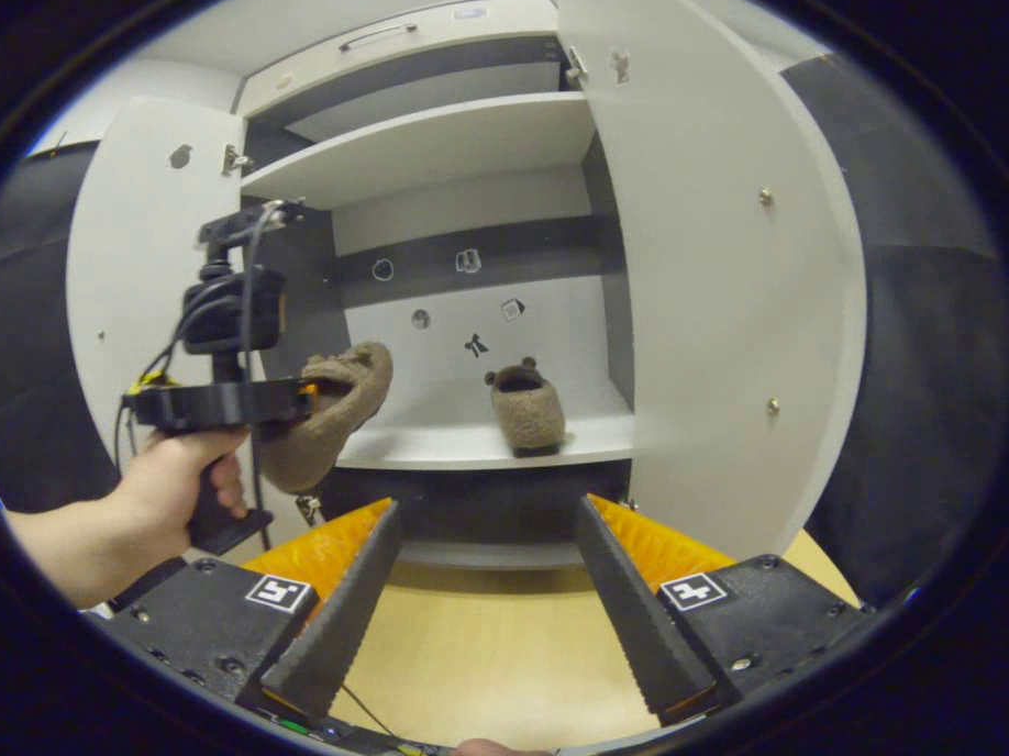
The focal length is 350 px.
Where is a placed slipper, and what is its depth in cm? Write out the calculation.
Location: (528, 410)
Endpoints: (498, 421), (559, 398)
Apparent size = sqrt((559 - 498)^2 + (421 - 398)^2) = 65 px
True size ≈ 7.0 cm
Depth = focal length * true size / apparent size = 350 * 7.0 / 65 = 37.7 cm
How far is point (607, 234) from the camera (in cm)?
47.2
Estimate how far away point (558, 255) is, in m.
0.609
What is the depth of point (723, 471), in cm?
17.6
